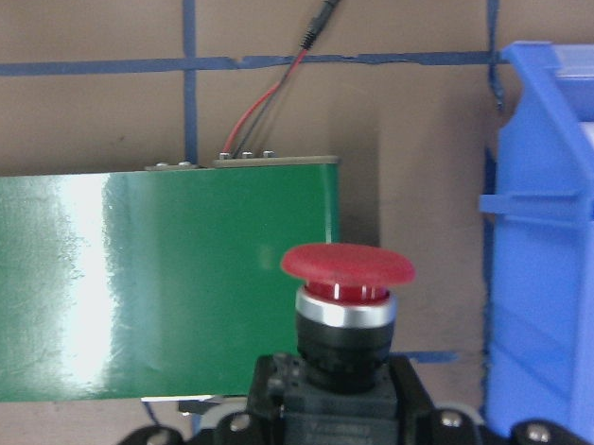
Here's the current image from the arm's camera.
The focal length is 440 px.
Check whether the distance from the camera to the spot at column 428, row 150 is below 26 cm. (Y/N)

N

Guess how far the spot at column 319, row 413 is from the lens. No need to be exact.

12 cm

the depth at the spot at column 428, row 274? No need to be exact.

36 cm

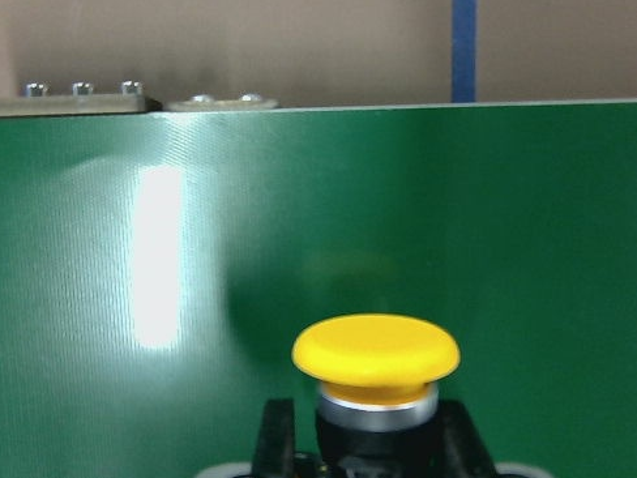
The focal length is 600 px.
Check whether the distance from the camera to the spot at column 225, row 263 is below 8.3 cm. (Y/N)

N

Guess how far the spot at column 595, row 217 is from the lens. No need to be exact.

18 cm

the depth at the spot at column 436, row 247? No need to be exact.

18 cm

